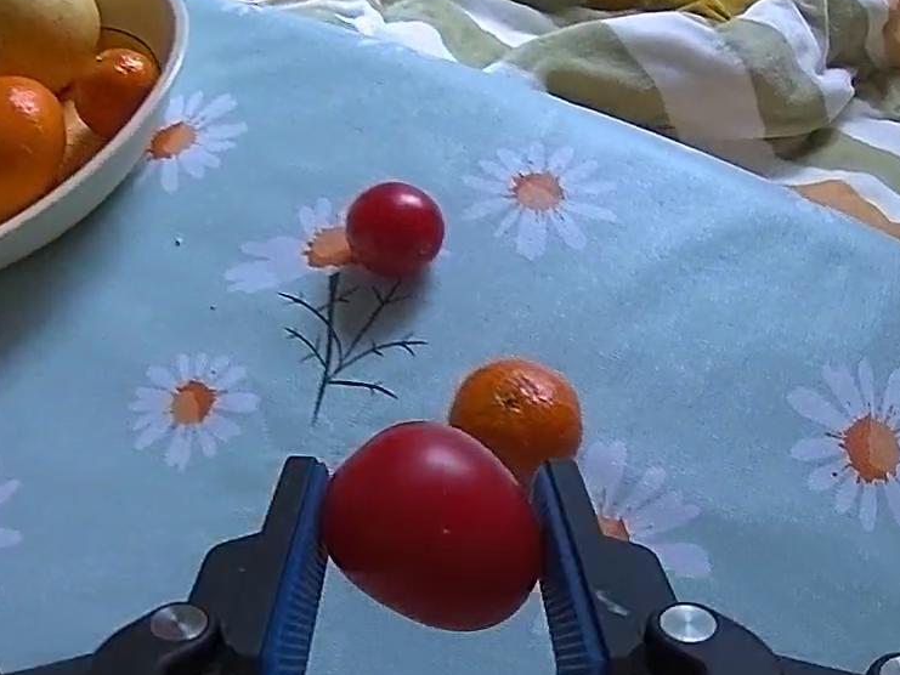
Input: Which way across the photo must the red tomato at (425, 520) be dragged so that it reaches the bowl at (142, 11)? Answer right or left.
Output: Left
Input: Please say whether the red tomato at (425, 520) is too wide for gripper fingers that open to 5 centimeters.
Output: No
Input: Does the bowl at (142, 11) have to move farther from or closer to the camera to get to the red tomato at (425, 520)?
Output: Closer
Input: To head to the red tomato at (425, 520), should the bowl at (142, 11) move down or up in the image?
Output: Down
